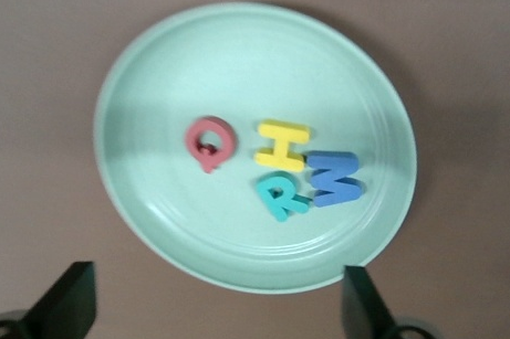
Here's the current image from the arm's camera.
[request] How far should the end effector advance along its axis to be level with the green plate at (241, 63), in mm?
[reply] About 105 mm, forward only.
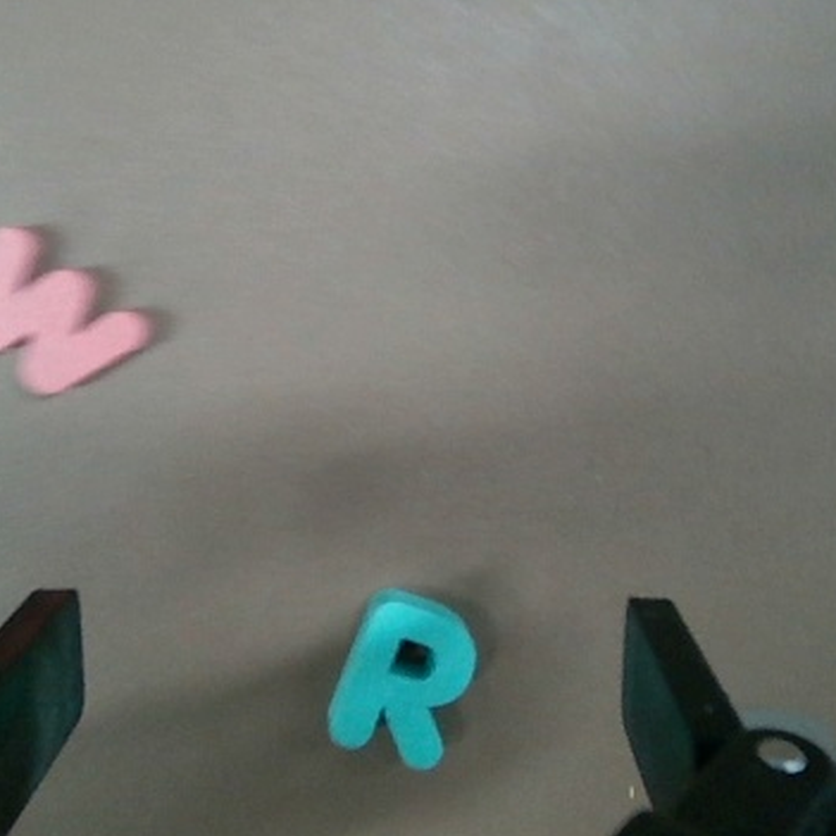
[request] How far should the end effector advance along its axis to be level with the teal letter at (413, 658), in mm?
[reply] About 36 mm, forward only.
